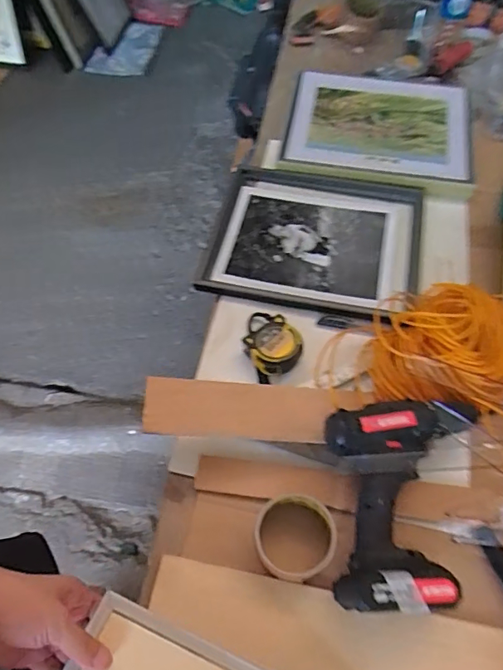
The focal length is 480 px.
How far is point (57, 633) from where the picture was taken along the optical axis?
1.229 feet

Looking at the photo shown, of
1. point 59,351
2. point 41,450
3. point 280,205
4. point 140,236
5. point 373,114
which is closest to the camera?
point 280,205

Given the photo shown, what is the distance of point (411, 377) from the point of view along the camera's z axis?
22.97 inches

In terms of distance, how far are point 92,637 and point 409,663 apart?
11.97 inches

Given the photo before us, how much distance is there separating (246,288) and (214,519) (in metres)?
0.321

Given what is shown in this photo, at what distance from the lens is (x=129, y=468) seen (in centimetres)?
135.2

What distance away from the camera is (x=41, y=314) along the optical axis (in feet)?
5.457

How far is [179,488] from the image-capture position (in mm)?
564

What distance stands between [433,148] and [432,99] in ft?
0.390

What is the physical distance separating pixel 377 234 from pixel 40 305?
1312 millimetres

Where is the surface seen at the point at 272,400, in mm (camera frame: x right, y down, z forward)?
(24, 76, 552)

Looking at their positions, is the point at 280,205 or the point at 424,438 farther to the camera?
the point at 280,205

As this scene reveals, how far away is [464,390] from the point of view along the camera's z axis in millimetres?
572

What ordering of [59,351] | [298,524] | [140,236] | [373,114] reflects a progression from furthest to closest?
[140,236] → [59,351] → [373,114] → [298,524]

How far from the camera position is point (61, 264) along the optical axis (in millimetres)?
1762

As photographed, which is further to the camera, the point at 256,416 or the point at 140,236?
the point at 140,236

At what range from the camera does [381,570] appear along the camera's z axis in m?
0.445

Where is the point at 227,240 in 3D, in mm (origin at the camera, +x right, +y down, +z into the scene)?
(-36, -144, 742)

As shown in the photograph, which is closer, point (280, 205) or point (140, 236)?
point (280, 205)

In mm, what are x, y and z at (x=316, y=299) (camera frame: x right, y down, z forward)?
(94, -50, 693)

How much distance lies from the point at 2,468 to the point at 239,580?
1128 millimetres

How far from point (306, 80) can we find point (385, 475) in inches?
30.99

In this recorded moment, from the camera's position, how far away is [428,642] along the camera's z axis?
47.4 centimetres
